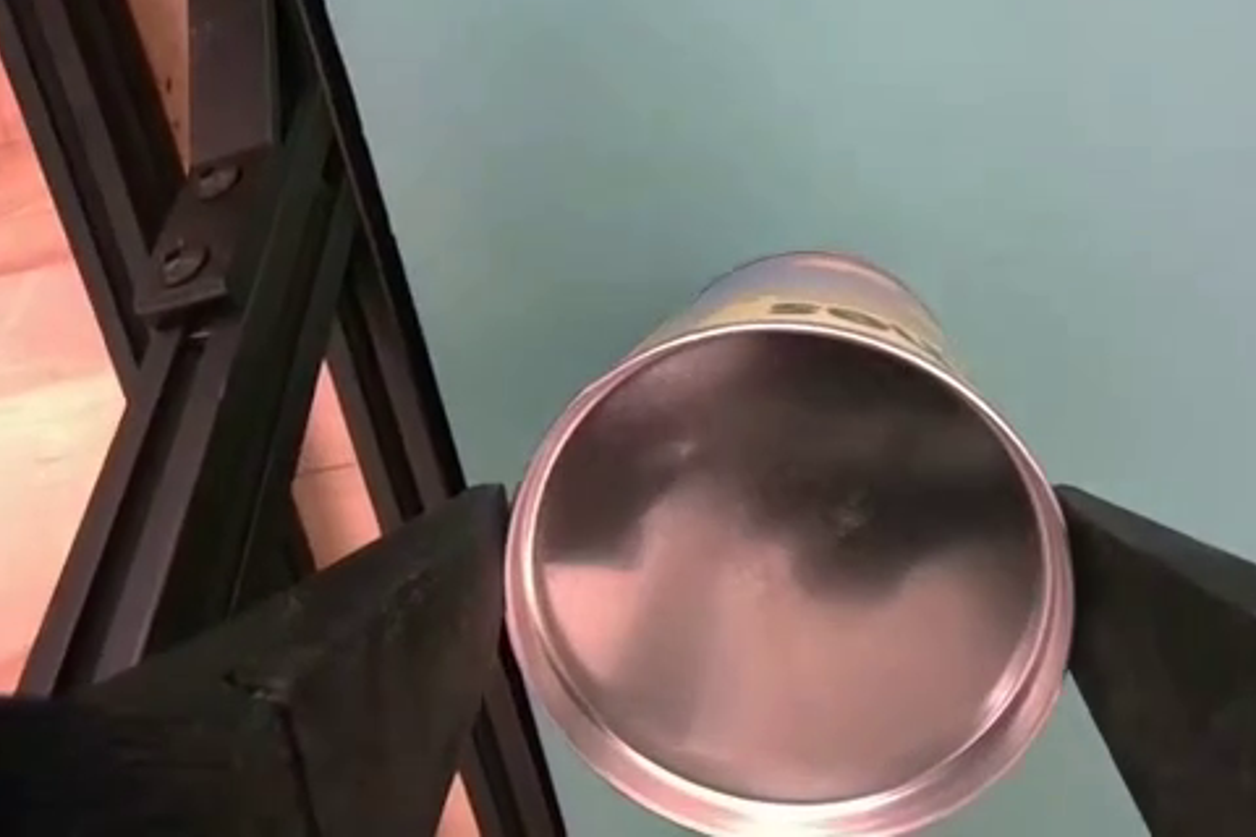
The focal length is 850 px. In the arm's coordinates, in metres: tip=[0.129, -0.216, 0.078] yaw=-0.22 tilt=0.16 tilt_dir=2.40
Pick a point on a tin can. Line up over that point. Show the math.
Tin can: at (783, 581)
Where the gripper would land: (776, 521)
Error right in the picture ≈ 0.002 m
Error up in the picture ≈ -0.007 m
Picture right, in the arm's axes = (cos(yaw), sin(yaw)) = (cos(-0.22), sin(-0.22)) = (0.976, -0.218)
Picture up, in the arm's axes = (-sin(yaw), cos(yaw)) = (0.218, 0.976)
Move = error right · picture right + error up · picture up = 0.002 · (0.976, -0.218) + (-0.007) · (0.218, 0.976) = (0.000, -0.007) m
Goal = tip + move = (0.129, -0.216) + (0.000, -0.007) = (0.129, -0.223) m
Length of the move = √(0.000² + (-0.007)²) = 0.007 m
Already lined up (within 0.02 m)? 0.007 < 0.02, so yes
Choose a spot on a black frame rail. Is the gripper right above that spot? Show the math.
Black frame rail: at (249, 289)
Where the gripper would land: (776, 521)
Error right in the picture ≈ -0.090 m
Error up in the picture ≈ 0.024 m
Picture right, in the arm's axes = (cos(yaw), sin(yaw)) = (cos(-0.22), sin(-0.22)) = (0.976, -0.218)
Picture up, in the arm's axes = (-sin(yaw), cos(yaw)) = (0.218, 0.976)
Move = error right · picture right + error up · picture up = -0.090 · (0.976, -0.218) + 0.024 · (0.218, 0.976) = (-0.083, 0.043) m
Goal = tip + move = (0.129, -0.216) + (-0.083, 0.043) = (0.046, -0.173) m
Length of the move = √((-0.083)² + 0.043²) = 0.093 m
Lined up (within 0.02 m)? 0.093 ≥ 0.02, so no
